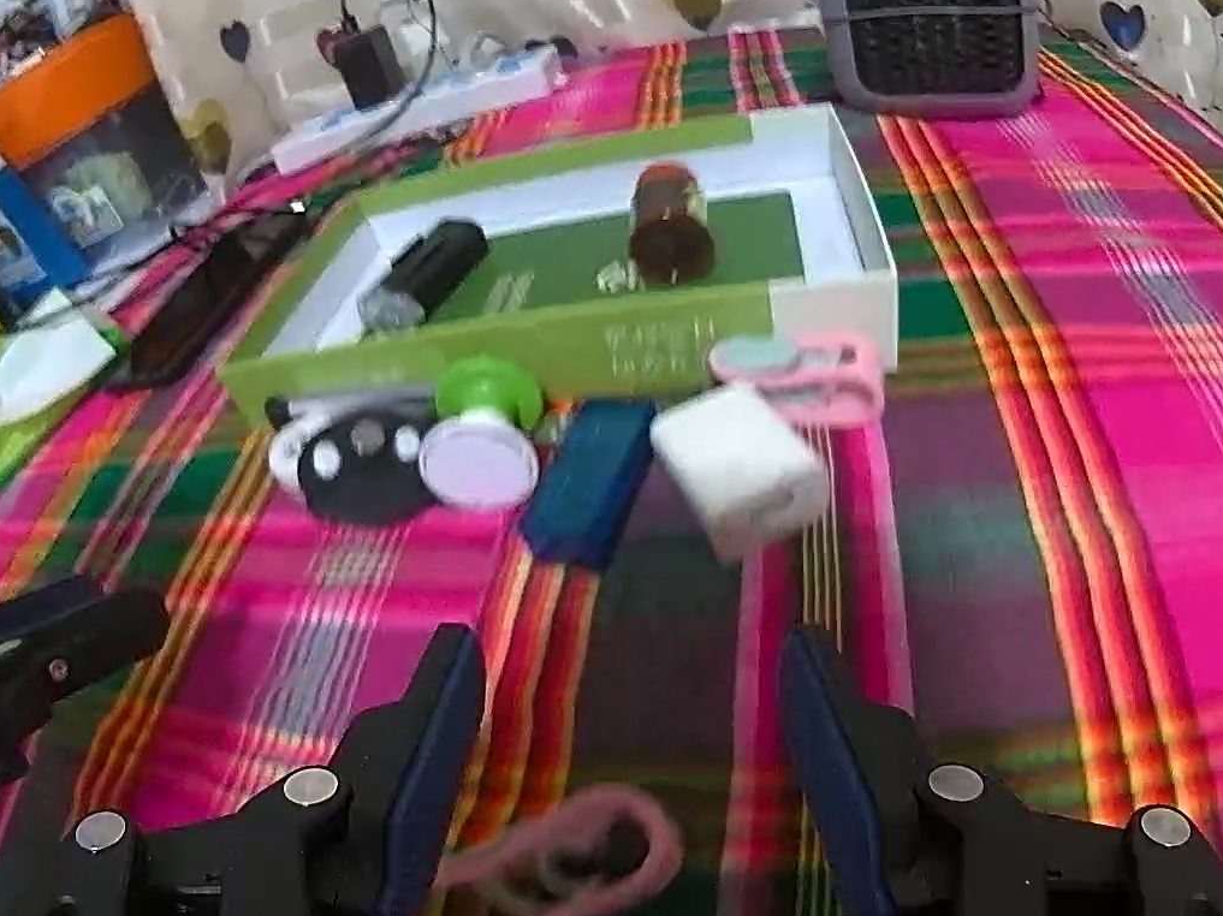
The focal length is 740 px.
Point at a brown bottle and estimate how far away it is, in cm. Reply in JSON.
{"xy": [670, 215], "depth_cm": 25.5}
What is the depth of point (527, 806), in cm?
14.7
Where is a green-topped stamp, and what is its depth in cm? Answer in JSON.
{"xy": [481, 432], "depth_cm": 19.4}
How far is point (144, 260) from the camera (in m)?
0.509
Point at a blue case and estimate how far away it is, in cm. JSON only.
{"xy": [592, 480], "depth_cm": 19.4}
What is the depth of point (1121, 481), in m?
0.166
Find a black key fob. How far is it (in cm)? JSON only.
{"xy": [363, 474], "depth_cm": 21.2}
